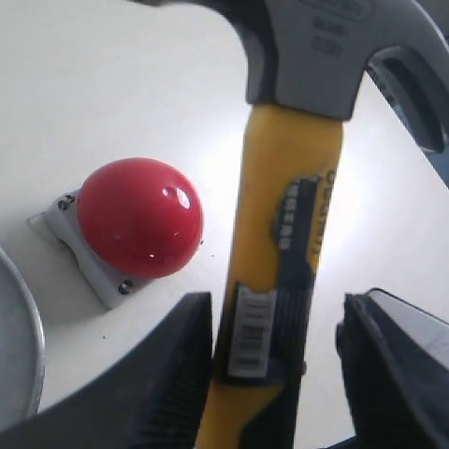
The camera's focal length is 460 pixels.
- how far the red button from gripper fingers
[A] 20 centimetres [B] 38 centimetres [C] 75 centimetres [D] 148 centimetres
- [A]
- how far ahead of the gripper tips is the plate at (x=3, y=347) along its axis
[A] 4 centimetres [B] 3 centimetres [C] 11 centimetres [D] 7 centimetres
- [C]
- In the image from the wrist camera, what shift lines the gripper up on the plate?
[A] left 15 centimetres; up 9 centimetres [B] left 15 centimetres; down 9 centimetres [C] right 15 centimetres; down 9 centimetres [D] right 15 centimetres; up 9 centimetres
- [B]
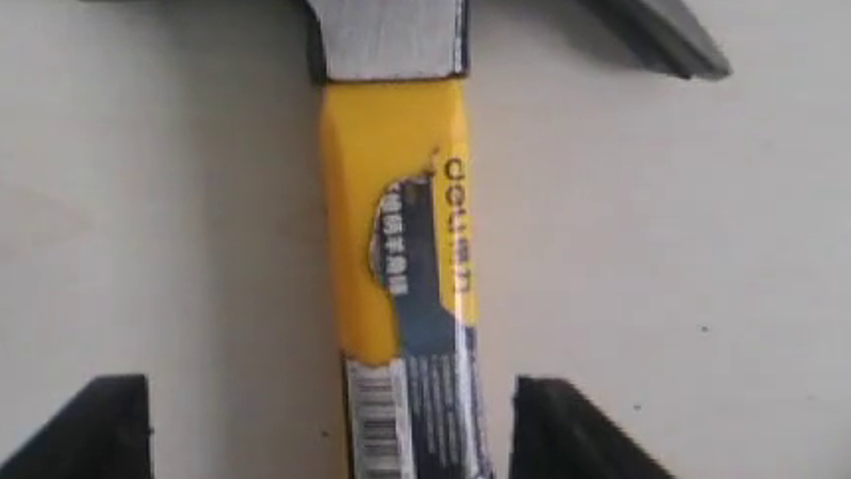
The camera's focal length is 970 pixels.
- how far the hammer at (x=390, y=151) from gripper fingers
[A] 3 centimetres [B] 5 centimetres [C] 2 centimetres [D] 4 centimetres
- [B]
